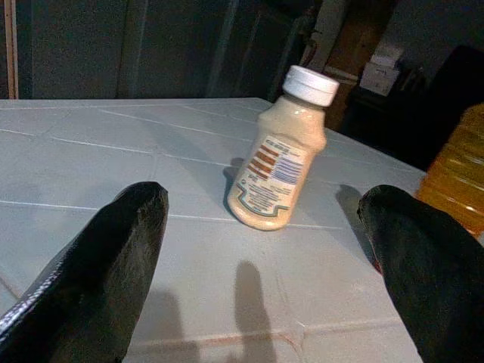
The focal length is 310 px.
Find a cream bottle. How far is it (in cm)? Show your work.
Position in the image: (277, 171)
Endpoints: (248, 224), (319, 73)
Apparent size = √((319 − 248)² + (224 − 73)²) = 167 px
Actual size ≈ 13.3 cm
Depth = focal length × actual size ÷ apparent size = 310 × 13.3 ÷ 167 = 24.7 cm
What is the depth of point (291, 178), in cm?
24.6
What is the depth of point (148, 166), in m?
0.31
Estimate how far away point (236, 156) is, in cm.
40.9
